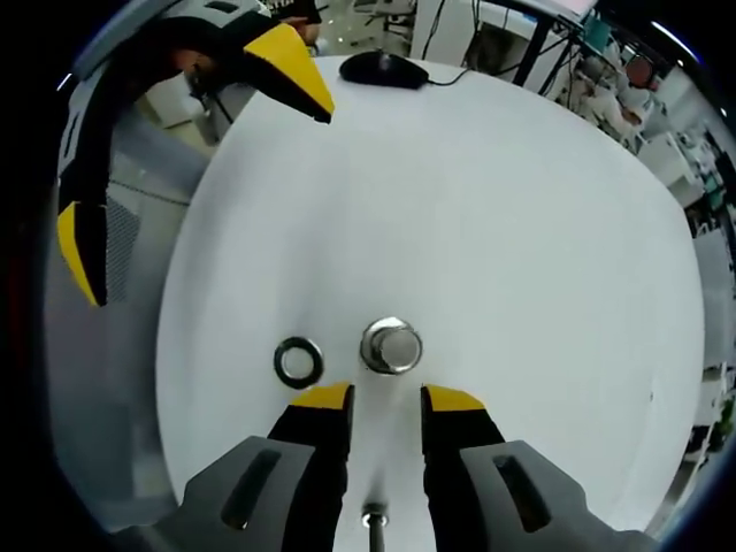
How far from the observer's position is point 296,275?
166 millimetres

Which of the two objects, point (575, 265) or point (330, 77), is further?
point (330, 77)

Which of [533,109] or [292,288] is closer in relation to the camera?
[292,288]

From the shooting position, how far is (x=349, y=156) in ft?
0.637

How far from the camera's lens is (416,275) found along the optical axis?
168 millimetres

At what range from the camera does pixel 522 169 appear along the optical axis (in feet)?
0.655

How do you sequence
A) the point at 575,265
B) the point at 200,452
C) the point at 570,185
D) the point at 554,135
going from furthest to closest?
the point at 554,135 → the point at 570,185 → the point at 575,265 → the point at 200,452

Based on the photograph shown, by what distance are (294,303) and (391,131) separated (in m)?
0.180

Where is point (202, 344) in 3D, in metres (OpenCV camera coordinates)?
(-0.136, 0.049, 0.150)

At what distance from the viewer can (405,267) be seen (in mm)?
169

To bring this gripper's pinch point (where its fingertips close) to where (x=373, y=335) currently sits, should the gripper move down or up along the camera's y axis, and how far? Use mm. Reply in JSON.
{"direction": "up", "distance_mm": 28}

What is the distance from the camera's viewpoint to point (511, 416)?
0.142 m

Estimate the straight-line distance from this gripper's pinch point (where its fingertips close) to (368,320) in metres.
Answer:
0.051

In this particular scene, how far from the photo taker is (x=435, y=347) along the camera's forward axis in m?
0.155

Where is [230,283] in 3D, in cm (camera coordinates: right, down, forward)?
(-11.3, 0.2, 16.3)

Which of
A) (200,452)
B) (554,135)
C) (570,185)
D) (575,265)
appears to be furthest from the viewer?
(554,135)

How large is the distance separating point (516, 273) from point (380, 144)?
0.163 metres

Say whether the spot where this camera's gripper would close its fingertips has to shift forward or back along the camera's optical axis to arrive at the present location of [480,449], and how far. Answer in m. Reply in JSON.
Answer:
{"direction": "back", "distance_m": 0.071}

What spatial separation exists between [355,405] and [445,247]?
0.127 metres

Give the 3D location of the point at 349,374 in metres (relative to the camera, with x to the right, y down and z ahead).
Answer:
(-0.018, 0.061, 0.150)

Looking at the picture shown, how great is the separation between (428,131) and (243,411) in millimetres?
292

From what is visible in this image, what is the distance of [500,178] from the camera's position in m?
0.194

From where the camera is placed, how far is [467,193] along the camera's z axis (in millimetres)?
187

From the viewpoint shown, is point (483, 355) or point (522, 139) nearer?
point (483, 355)

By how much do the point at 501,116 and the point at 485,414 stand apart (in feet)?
1.034

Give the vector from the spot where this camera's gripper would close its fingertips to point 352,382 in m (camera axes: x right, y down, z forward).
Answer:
(-0.020, 0.004, 0.023)

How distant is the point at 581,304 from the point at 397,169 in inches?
8.15
